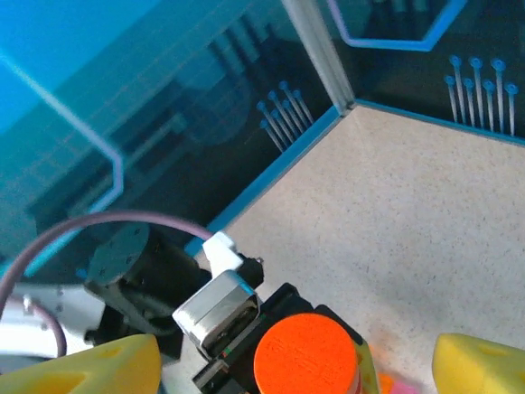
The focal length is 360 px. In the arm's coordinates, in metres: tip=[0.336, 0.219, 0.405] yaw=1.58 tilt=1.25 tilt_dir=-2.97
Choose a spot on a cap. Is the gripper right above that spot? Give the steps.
Cap: pixel (305, 357)
Going straight down, the gripper lands: below the image
Offset right in the image ~ -0.028 m
Offset up in the image ~ 0.028 m
Image right, in the arm's axes = (cos(yaw), sin(yaw)) = (cos(1.58), sin(1.58)) = (-0.009, 1.000)
Image up, in the arm's axes = (-sin(yaw), cos(yaw)) = (-1.000, -0.009)
Move = offset right * image right + offset up * image up = -0.028 * (-0.009, 1.000) + 0.028 * (-1.000, -0.009) = (-0.028, -0.028) m
Goal = tip + move = (0.336, 0.219) + (-0.028, -0.028) = (0.308, 0.191) m
Length of the move = sqrt((-0.028)**2 + (-0.028)**2) = 0.040 m
Lined up (within 0.02 m)? 0.040 >= 0.02, so no
